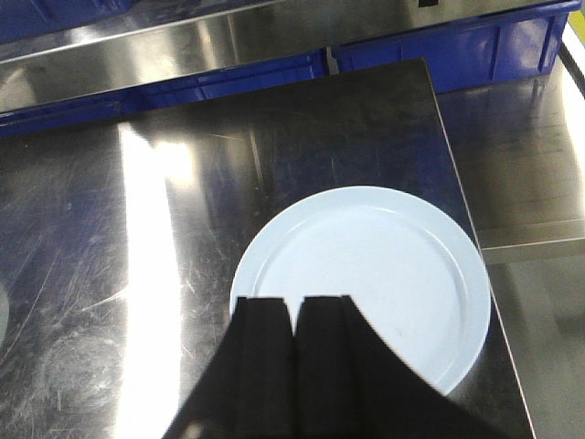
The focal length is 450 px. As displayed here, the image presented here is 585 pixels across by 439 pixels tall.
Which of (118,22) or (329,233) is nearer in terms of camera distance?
(329,233)

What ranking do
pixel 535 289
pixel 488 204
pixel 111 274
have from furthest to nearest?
pixel 535 289, pixel 488 204, pixel 111 274

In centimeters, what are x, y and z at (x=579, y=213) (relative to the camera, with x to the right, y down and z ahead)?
(50.5, 1.8, 80.1)

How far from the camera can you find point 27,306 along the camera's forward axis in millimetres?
412

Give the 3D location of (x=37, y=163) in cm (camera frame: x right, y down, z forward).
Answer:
(-30.1, -4.8, 54.4)

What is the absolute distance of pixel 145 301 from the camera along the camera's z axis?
1.266ft

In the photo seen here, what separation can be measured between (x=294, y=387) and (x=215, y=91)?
3.249 feet

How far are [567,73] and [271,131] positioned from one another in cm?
86.3

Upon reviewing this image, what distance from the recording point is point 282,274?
1.204ft

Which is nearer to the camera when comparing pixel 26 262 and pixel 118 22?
pixel 26 262

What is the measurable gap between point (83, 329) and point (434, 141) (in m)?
0.350

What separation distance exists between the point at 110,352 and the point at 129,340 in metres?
0.017

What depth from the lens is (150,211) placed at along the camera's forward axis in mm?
452

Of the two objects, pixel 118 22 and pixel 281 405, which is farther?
pixel 118 22

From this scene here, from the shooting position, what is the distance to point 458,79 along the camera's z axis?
1037 millimetres

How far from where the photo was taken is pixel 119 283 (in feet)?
1.325

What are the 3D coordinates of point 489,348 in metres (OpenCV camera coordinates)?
(0.130, 0.096, 0.299)

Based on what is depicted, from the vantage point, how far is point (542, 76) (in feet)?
3.392

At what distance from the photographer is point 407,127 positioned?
443mm

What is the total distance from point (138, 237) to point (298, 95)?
23.1 cm

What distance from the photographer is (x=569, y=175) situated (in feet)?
2.820

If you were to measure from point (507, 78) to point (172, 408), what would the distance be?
0.994m

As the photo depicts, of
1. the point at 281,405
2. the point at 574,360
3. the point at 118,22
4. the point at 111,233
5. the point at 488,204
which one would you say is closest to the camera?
the point at 281,405
